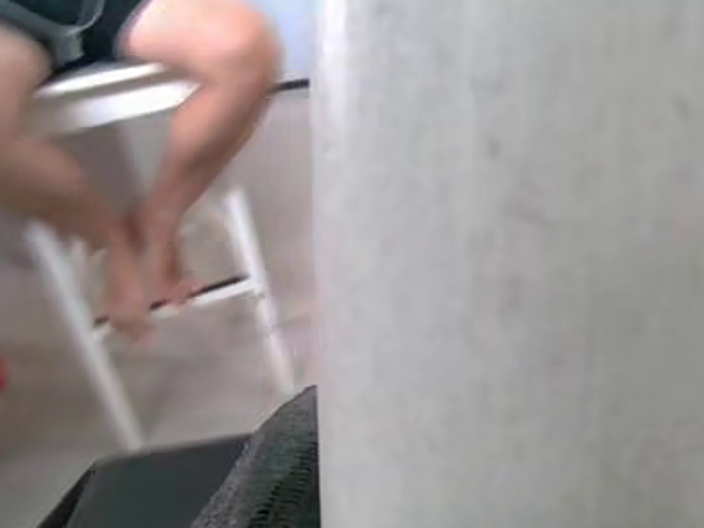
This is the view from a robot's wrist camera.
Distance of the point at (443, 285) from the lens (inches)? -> 2.1 inches.
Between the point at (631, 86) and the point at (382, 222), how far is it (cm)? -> 2.0 centimetres.
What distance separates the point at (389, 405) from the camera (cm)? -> 5.5 centimetres.
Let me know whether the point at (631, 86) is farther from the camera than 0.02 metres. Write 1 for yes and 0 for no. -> 1
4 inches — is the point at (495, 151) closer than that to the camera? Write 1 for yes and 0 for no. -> 1
